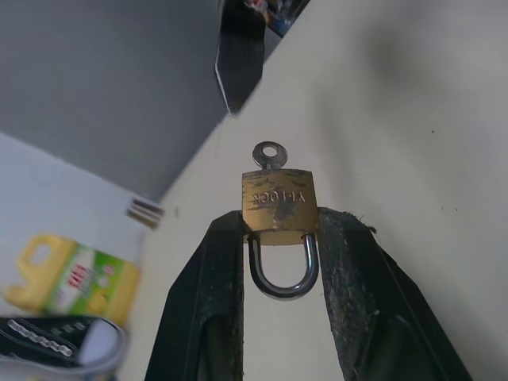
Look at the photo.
1. Tell me the width of the padlock at (279, 205) in the real world. Tell me briefly.
22 millimetres
2. camera to the padlock at (279, 205) distance pls
Answer in a sentence.
The camera is 94 millimetres from the padlock at (279, 205).
